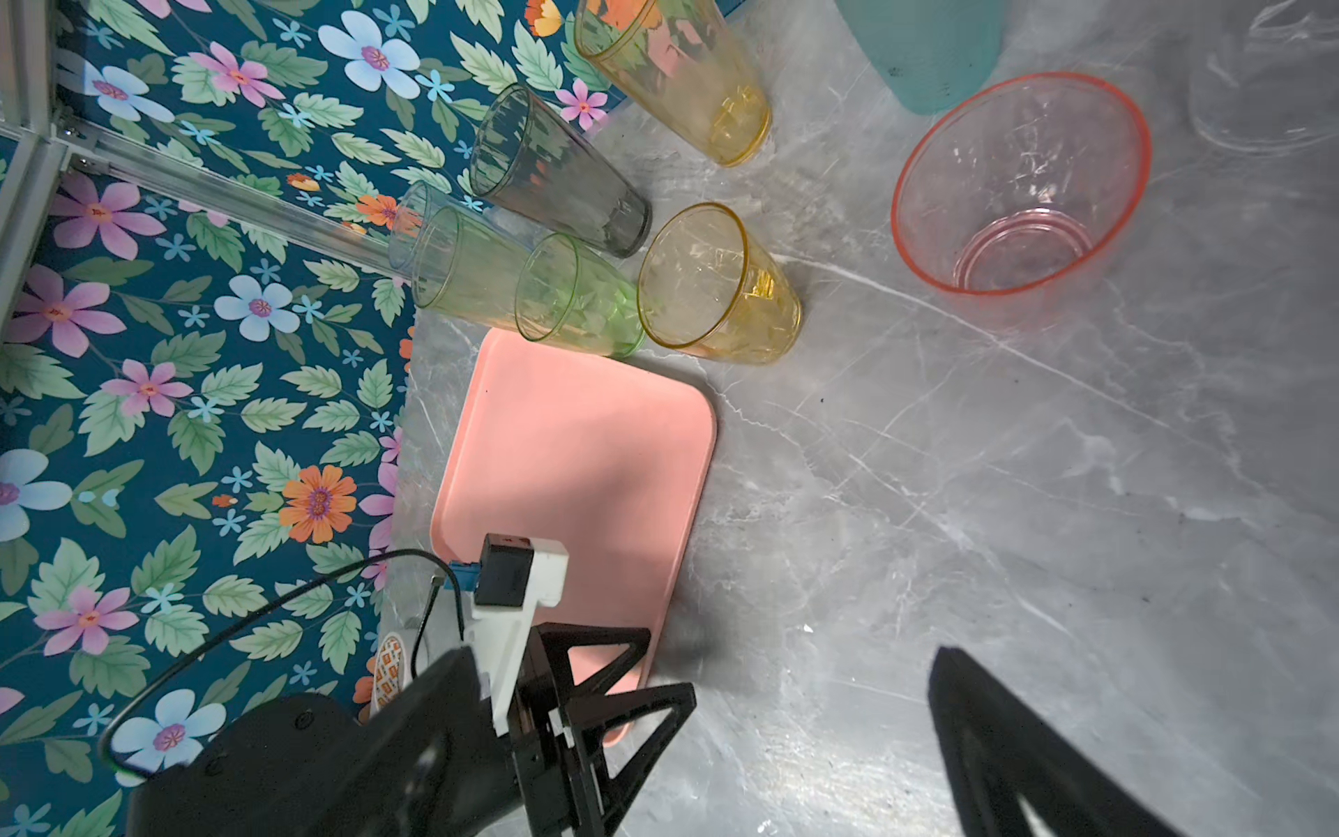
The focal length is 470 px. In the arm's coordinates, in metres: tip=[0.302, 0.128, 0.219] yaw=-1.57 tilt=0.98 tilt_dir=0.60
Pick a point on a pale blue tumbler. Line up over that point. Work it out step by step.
Pale blue tumbler: at (927, 42)
Going straight down, the gripper lands at: (944, 596)
Offset right in the image: about 0.043 m, ignoring height (the point only appears left of the landing spot because of the viewpoint)
Offset up in the image: about 0.256 m
Image right, in the arm's axes = (cos(yaw), sin(yaw)) = (cos(-1.57), sin(-1.57)) = (0.001, -1.000)
Image up, in the arm's axes = (-sin(yaw), cos(yaw)) = (1.000, 0.001)
Move = offset right * image right + offset up * image up = 0.043 * (0.001, -1.000) + 0.256 * (1.000, 0.001) = (0.256, -0.043) m
Target = tip + move = (0.302, 0.128) + (0.256, -0.043) = (0.558, 0.085) m
Length of the move = sqrt(0.256^2 + (-0.043)^2) = 0.260 m
Lined up before the move (within 0.02 m)? 0.260 >= 0.02, so no
